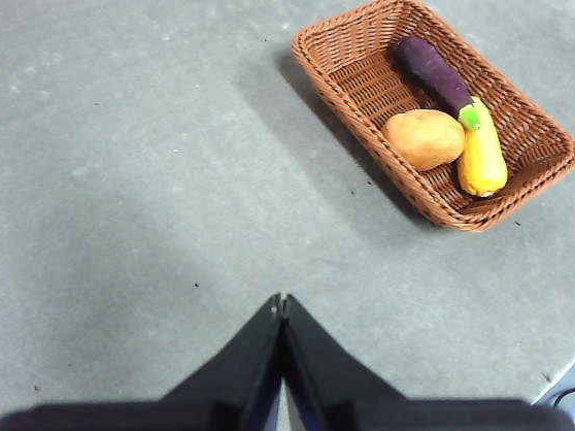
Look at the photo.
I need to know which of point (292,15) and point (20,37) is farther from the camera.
point (292,15)
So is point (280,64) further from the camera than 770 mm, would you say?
no
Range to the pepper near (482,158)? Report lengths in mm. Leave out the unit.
488
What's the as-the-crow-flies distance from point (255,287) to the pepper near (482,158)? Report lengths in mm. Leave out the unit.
269
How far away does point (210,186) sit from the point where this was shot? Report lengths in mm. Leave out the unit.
483
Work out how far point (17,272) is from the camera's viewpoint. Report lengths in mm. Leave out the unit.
408
